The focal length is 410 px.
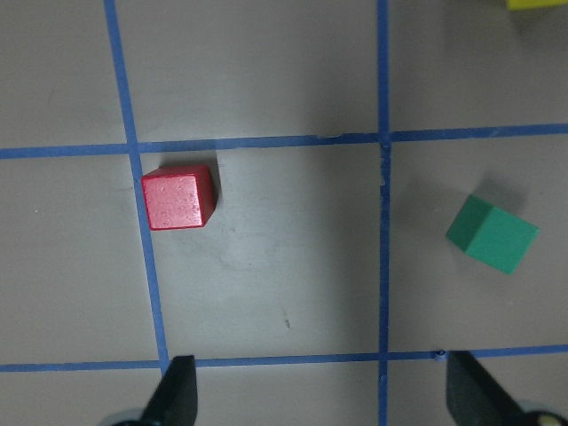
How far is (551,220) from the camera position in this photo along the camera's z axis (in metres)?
0.393

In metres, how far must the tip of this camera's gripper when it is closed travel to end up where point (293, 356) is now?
0.291

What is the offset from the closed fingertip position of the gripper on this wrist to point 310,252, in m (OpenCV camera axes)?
(0.011, -0.020, 0.243)

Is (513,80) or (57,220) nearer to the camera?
(513,80)

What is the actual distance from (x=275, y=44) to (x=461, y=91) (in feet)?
0.547

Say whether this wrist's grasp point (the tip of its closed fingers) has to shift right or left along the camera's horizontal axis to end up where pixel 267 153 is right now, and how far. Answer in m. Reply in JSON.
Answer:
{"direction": "left", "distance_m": 0.030}

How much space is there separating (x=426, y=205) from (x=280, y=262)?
15.1 cm

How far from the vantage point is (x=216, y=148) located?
0.377 m

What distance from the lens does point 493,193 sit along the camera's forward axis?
38.6 centimetres

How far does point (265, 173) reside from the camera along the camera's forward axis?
382 mm

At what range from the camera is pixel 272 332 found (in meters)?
0.427

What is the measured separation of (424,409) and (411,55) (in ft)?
1.202

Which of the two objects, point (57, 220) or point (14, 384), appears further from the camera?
point (14, 384)

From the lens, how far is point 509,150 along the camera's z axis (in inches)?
14.77

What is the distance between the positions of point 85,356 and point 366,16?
1.427 feet

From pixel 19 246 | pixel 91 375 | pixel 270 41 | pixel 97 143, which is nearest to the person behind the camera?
pixel 270 41

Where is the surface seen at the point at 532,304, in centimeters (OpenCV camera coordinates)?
(25.0, 9.2, 41.7)

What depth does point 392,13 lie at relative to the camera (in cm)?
34.5

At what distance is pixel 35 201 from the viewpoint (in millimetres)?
392

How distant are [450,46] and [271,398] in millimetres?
391

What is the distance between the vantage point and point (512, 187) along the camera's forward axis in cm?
38.5

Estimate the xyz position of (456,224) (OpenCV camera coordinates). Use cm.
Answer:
(15.8, 1.0, 38.1)

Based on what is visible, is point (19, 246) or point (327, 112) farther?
point (19, 246)

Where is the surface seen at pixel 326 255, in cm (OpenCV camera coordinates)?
(3.9, 4.0, 40.4)

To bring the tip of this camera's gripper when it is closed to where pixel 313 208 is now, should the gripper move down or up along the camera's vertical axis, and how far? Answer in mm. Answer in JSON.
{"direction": "up", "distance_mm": 64}

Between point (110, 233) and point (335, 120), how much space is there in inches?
9.46

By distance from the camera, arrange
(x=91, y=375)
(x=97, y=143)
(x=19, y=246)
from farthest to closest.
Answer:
(x=91, y=375) > (x=19, y=246) > (x=97, y=143)
